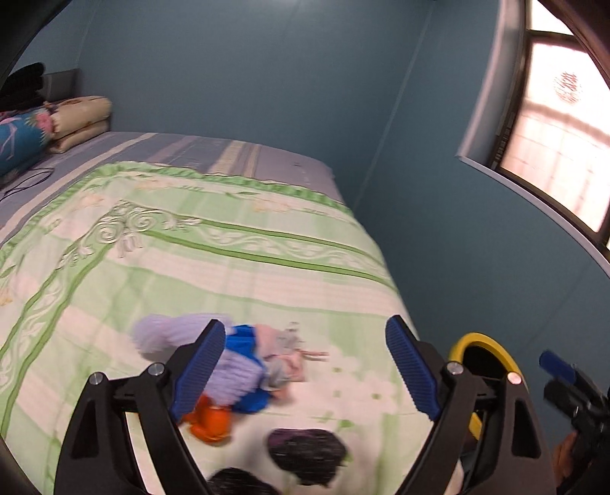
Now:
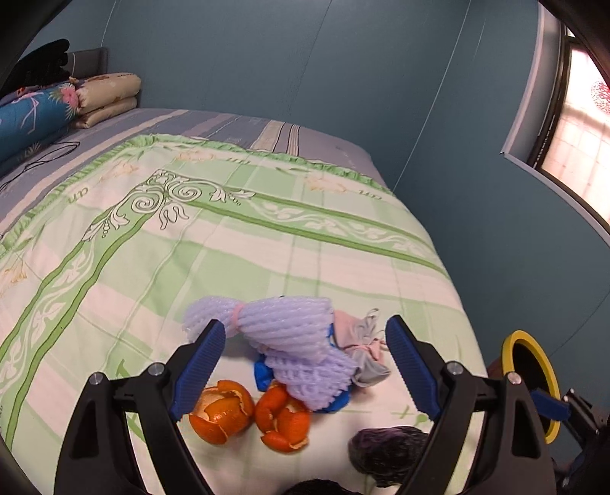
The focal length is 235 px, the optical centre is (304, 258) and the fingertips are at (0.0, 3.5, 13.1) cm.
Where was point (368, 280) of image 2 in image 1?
[298, 296]
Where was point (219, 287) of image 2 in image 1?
[163, 307]
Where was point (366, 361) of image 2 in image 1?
[280, 369]
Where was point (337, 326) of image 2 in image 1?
[261, 338]
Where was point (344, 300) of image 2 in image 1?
[270, 314]
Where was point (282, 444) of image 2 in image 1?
[204, 436]
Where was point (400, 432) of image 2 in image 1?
[304, 433]
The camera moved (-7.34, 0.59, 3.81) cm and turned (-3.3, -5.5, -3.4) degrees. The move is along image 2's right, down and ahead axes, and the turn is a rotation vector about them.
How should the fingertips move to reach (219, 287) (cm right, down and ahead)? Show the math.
In image 1: (163, 307)
Lens distortion: too large to triangulate
Estimated depth ≈ 27.7 cm
Right of the camera ≈ -10.6 cm
Down from the camera ≈ 3.6 cm
Offset = (right, down, depth) - fingertips = (-10.6, 3.6, 27.7) - (0.0, 3.5, 13.1) = (-10.6, 0.1, 14.6) cm
Is that point where the fingertips would close? no
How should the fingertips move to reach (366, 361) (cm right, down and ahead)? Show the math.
In image 1: (280, 369)
Lens distortion: too large to triangulate
Estimated depth ≈ 20.3 cm
Right of the camera ≈ 5.9 cm
Down from the camera ≈ 9.8 cm
Offset = (right, down, depth) - fingertips = (5.9, 9.8, 20.3) - (0.0, 3.5, 13.1) = (5.9, 6.3, 7.2) cm
Is that point where the fingertips would close? no
